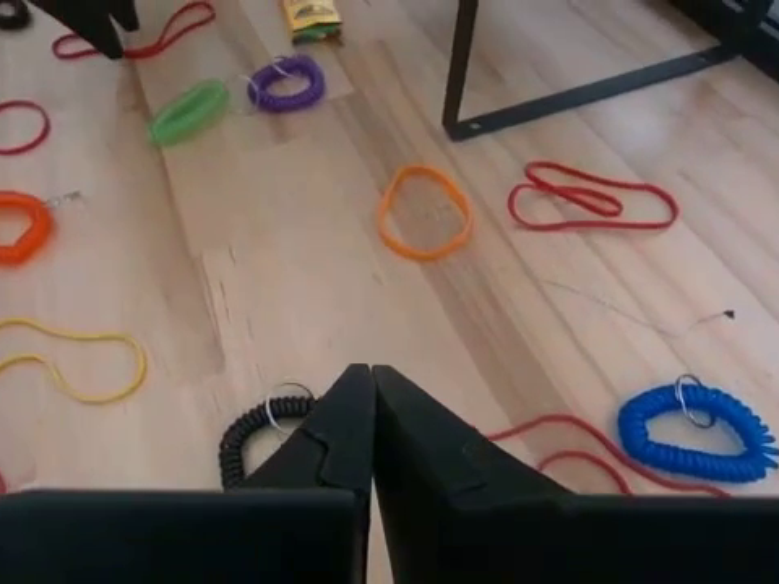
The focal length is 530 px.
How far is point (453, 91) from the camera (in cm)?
30.0
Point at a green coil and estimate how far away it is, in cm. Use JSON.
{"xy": [197, 106], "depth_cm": 34.1}
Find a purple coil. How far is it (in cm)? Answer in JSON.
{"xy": [297, 65], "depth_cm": 36.4}
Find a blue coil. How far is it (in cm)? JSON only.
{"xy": [713, 468], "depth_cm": 20.9}
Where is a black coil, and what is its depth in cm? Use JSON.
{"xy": [291, 407], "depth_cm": 23.4}
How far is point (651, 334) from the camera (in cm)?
25.0
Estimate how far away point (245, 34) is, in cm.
39.5
